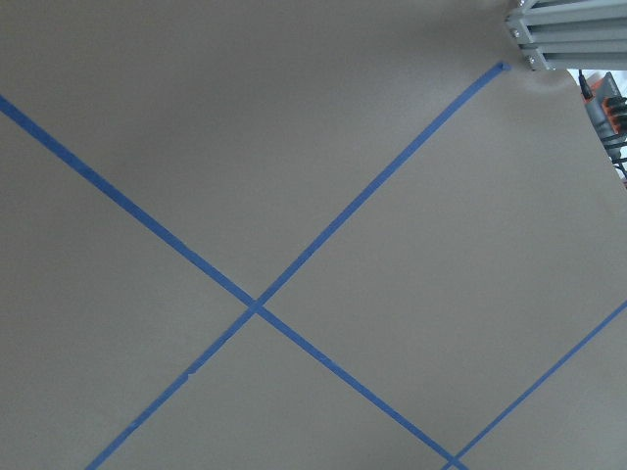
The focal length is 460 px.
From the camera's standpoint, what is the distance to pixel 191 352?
18.73 inches

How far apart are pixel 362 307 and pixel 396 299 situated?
41 millimetres

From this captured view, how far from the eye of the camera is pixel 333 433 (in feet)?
1.86

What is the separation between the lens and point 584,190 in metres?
0.55

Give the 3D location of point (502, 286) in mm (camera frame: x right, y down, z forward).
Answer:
(232, 60, 563)

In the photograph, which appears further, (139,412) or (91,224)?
(139,412)

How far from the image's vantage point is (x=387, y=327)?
0.54 metres

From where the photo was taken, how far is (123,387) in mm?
468

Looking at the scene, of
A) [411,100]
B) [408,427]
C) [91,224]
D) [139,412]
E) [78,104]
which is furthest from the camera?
[408,427]

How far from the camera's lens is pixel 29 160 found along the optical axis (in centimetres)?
37.7

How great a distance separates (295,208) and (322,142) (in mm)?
70

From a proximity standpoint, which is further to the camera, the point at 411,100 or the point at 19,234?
the point at 411,100

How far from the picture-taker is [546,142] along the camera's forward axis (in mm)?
508

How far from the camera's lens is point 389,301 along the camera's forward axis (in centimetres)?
52.4

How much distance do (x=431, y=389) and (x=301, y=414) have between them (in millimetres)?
174

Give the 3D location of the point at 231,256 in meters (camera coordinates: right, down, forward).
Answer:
(-0.082, 0.018, 0.453)

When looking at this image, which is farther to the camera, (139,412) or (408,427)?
(408,427)

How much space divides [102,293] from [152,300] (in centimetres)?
4.5

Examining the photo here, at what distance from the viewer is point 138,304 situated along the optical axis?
17.46 inches

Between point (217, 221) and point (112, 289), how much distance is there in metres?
0.12

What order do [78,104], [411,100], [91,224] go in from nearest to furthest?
[78,104], [91,224], [411,100]

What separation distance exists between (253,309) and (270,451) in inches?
7.71

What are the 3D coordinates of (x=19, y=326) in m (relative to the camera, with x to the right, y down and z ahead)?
(-0.272, 0.082, 0.418)
